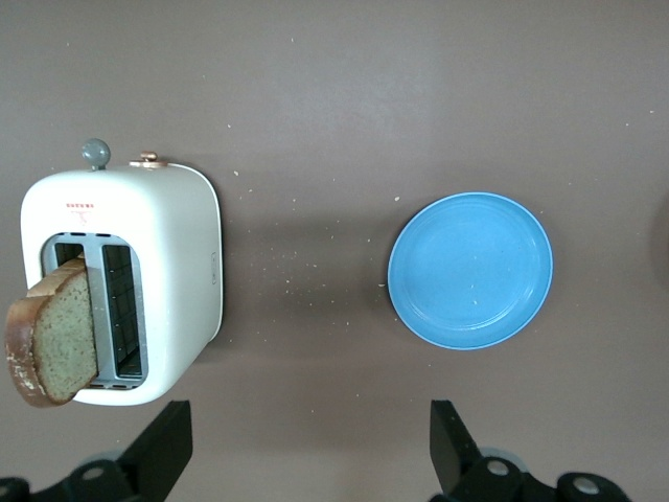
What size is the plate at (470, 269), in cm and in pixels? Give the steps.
True span ~ 19.9 cm
Edge pixels: (388, 271), (552, 271)
Apparent span = 552 - 388 = 164 px
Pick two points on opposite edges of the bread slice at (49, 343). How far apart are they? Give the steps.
True span ~ 10.2 cm
Edge pixels: (42, 280), (56, 404)
Apparent span = sqrt((56 - 42)**2 + (404 - 280)**2) = 125 px
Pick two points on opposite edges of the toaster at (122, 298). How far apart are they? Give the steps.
True span ~ 22.1 cm
Edge pixels: (118, 166), (127, 404)
Apparent span = sqrt((127 - 118)**2 + (404 - 166)**2) = 238 px
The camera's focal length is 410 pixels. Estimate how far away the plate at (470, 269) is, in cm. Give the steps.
Depth = focal length * true span / apparent span = 410 * 19.9 / 164 = 49.7 cm
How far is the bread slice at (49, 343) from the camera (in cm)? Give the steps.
Depth = focal length * true span / apparent span = 410 * 10.2 / 125 = 33.5 cm
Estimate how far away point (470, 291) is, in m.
0.51
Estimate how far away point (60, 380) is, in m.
0.33
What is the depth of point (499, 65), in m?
0.45
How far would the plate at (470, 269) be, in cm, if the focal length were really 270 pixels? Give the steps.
Depth = focal length * true span / apparent span = 270 * 19.9 / 164 = 32.8 cm
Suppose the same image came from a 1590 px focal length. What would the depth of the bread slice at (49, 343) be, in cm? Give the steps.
Depth = focal length * true span / apparent span = 1590 * 10.2 / 125 = 129.7 cm
